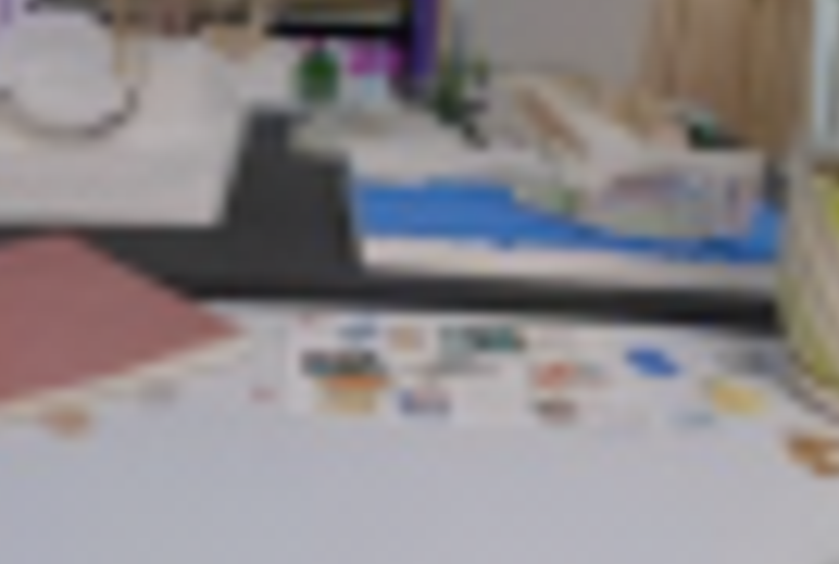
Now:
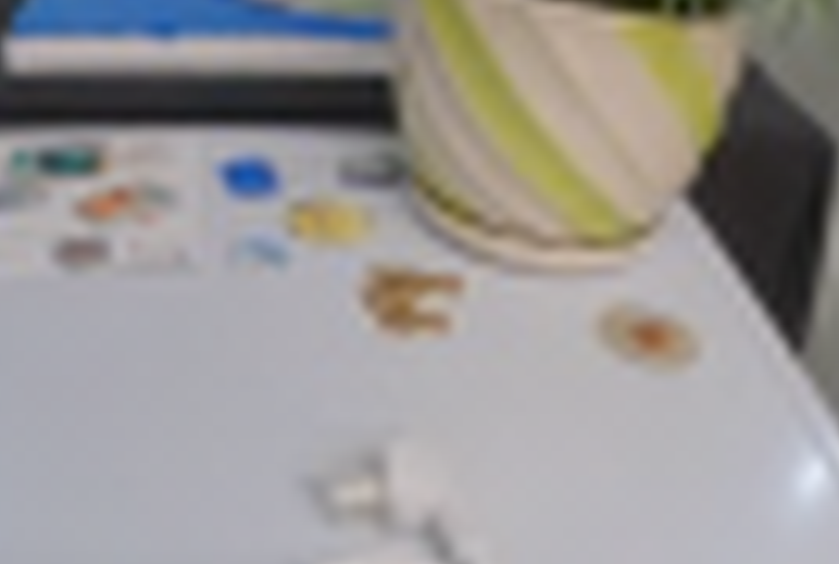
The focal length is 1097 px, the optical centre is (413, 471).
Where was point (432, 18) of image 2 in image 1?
out of view
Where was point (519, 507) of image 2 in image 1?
out of view
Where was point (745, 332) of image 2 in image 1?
out of view
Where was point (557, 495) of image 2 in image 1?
out of view
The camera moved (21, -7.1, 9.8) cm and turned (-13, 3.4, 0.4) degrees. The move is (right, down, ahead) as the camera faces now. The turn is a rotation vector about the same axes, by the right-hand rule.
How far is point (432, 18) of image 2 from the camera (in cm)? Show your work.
Same point in image 1: out of view, so can't triangulate
Depth ~ 48.1 cm
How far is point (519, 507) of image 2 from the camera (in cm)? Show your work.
Same point in image 1: out of view, so can't triangulate
Depth ~ 42.1 cm
